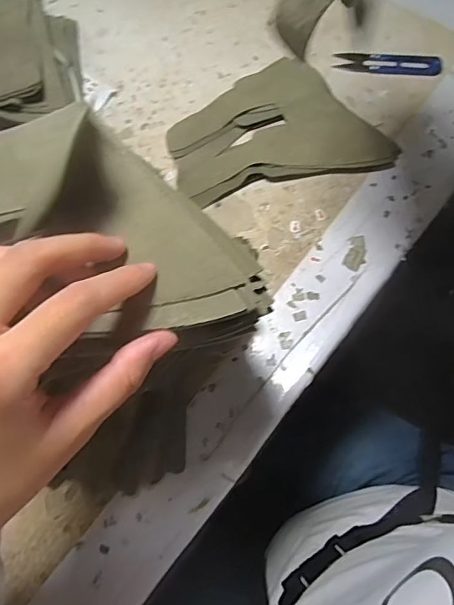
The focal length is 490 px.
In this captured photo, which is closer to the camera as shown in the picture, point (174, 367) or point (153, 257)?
point (153, 257)

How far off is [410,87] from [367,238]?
173 millimetres

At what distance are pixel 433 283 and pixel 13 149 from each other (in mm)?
484

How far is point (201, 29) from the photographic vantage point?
503mm

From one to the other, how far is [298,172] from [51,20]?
0.305 metres

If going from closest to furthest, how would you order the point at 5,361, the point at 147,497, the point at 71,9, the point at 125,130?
the point at 5,361
the point at 147,497
the point at 125,130
the point at 71,9

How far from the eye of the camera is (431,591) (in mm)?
224

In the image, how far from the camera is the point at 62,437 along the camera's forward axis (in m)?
0.194

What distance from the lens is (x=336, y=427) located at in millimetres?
562

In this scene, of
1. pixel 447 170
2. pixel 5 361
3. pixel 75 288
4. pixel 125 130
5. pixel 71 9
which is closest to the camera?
pixel 5 361

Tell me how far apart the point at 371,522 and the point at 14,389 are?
1.110 feet

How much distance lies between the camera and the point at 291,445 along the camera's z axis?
557 mm

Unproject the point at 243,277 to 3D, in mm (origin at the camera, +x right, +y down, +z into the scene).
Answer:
(8, -12, 230)

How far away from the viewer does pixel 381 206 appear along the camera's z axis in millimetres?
419

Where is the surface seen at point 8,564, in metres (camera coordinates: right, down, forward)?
(-0.147, 0.176, 0.356)

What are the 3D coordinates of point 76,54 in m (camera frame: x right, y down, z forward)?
(-0.158, -0.261, 0.503)

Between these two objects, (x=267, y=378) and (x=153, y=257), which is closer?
(x=153, y=257)

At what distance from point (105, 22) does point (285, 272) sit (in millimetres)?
351

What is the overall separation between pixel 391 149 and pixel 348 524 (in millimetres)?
326

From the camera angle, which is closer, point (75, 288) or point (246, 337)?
point (75, 288)

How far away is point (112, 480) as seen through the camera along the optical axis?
1.188 ft

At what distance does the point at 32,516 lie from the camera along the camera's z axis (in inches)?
14.45

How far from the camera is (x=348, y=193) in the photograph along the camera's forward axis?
0.425m
